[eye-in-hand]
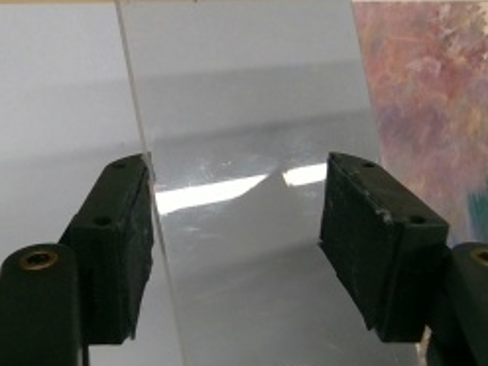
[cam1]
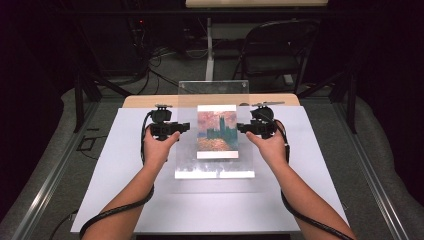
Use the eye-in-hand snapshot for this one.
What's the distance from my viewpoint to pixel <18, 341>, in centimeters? 5.3 cm
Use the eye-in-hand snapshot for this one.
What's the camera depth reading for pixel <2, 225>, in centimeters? 19.4 cm
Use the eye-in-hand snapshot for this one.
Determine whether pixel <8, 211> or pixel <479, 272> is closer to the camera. pixel <479, 272>
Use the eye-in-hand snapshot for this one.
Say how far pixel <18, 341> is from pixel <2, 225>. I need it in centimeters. 16.4 cm
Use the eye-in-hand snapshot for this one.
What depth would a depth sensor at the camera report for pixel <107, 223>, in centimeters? 7.9 cm
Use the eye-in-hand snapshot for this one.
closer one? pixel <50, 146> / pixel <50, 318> pixel <50, 318>
